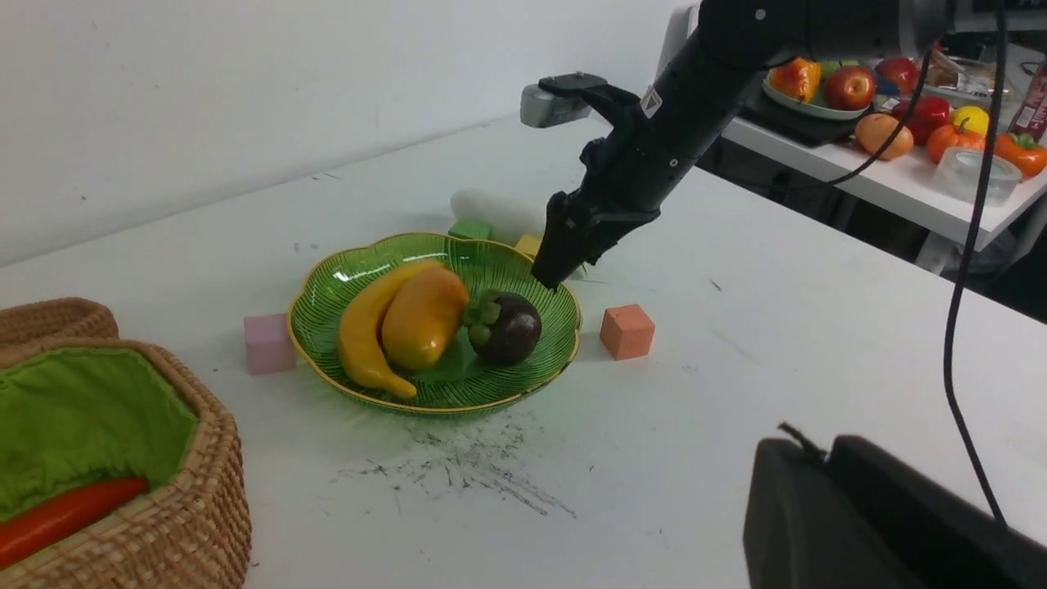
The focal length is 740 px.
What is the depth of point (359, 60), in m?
0.849
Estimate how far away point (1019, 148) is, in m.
1.103
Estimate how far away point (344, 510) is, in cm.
51.4
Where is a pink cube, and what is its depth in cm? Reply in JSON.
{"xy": [271, 350], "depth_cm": 59.2}
